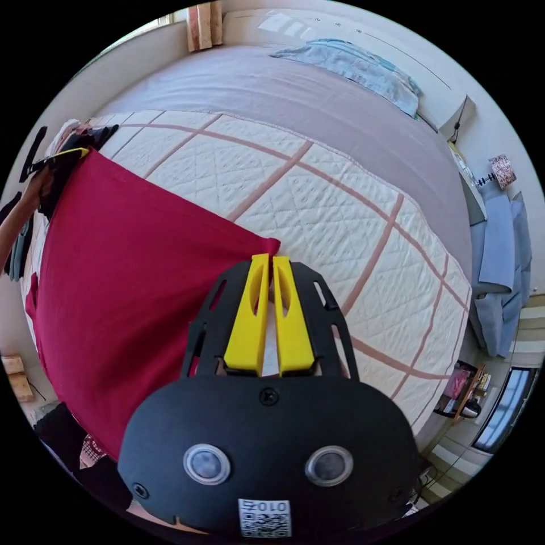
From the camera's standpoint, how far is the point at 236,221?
232 millimetres

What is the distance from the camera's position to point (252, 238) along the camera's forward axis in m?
0.231

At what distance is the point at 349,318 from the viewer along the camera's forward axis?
224 millimetres

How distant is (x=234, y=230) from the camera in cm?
23.0

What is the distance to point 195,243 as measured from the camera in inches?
8.83

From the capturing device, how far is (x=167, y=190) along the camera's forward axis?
9.09 inches

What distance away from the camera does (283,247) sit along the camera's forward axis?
0.232m

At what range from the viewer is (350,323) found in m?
0.223

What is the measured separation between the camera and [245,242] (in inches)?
9.02
